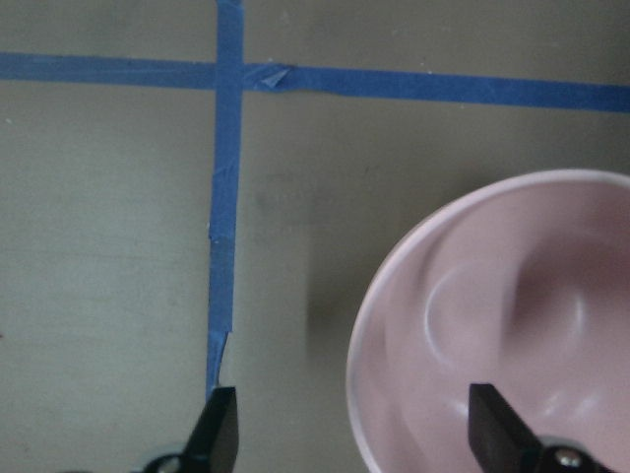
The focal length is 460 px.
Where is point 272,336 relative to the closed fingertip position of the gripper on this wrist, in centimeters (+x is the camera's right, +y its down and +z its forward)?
(-3.0, -1.7, 2.9)

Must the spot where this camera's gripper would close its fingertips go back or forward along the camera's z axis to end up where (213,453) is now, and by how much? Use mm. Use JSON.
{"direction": "back", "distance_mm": 45}

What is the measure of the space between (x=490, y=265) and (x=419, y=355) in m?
0.047

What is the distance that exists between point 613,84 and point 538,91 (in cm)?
2.8

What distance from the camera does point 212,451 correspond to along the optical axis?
114 mm

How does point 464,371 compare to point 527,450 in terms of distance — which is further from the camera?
point 464,371

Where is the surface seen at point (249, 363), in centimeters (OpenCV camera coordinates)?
(-2.8, 5.2, 19.2)

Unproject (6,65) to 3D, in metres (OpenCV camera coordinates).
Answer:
(-0.118, -0.066, 0.173)

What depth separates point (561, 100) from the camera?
17.4cm

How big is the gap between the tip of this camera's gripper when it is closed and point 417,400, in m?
0.044

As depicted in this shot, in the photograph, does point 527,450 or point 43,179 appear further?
point 43,179

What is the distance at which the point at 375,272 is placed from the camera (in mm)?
185

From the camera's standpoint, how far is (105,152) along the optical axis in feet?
0.585

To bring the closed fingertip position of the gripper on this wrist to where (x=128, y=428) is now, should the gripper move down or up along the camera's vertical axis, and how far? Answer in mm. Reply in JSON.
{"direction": "down", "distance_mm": 24}

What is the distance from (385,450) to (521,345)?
7.6cm

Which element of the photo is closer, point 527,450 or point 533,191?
point 527,450

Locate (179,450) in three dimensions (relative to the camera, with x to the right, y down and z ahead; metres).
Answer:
(-0.059, 0.092, 0.198)

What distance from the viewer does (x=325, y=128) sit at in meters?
0.176

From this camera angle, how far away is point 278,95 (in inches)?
6.86

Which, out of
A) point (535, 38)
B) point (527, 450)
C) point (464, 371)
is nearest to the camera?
point (527, 450)

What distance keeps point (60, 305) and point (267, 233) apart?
0.299 ft

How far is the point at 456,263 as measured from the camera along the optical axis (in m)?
0.184

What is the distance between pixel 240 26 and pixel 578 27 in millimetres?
126

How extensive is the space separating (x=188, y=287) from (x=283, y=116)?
78 mm

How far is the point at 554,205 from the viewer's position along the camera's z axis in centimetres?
17.3

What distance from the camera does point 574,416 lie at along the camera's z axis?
0.583 ft

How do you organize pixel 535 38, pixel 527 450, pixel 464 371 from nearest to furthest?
pixel 527 450, pixel 535 38, pixel 464 371
